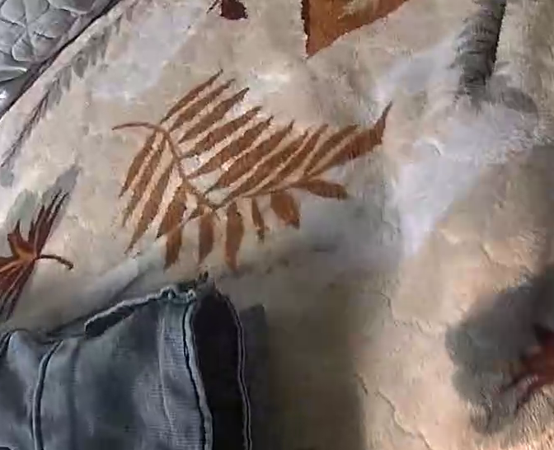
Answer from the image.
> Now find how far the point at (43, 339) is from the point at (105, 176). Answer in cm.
14.2
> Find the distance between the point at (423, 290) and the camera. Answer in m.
0.173
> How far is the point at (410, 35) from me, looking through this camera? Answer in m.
0.246
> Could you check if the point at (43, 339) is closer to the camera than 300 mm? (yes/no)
yes
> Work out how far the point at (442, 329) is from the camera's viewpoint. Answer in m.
0.162
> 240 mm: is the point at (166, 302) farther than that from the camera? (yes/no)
no
